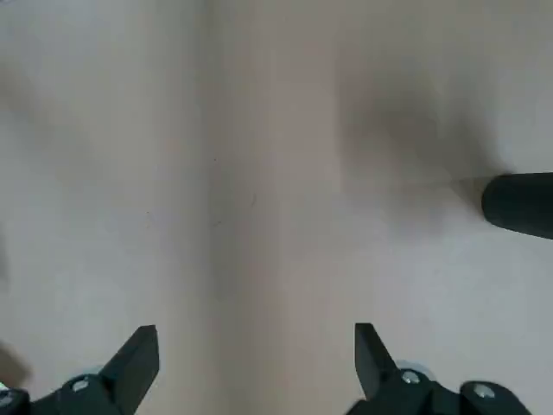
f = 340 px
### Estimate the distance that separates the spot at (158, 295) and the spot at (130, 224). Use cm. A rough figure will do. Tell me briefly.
roughly 14cm

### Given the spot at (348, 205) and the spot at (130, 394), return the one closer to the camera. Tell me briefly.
Should be the spot at (130, 394).

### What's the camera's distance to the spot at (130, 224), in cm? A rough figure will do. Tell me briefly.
Somewhere near 60cm.

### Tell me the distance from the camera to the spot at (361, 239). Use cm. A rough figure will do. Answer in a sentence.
It's about 59cm away.

